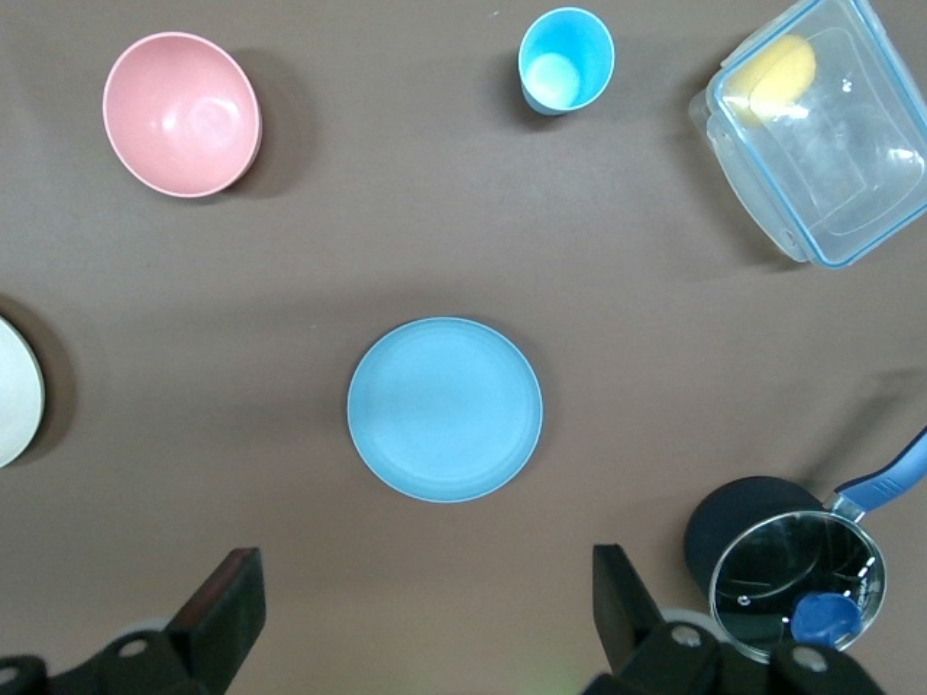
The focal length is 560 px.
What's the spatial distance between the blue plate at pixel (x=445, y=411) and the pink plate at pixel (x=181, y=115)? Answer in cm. It's about 38.5 cm.
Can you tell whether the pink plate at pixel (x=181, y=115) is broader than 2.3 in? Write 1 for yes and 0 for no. 1
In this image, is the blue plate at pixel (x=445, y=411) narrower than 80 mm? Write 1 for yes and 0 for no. 0
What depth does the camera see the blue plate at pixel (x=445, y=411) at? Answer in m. Depth: 0.595 m.
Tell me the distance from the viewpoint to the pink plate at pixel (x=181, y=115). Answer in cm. I'd say 52.3 cm.
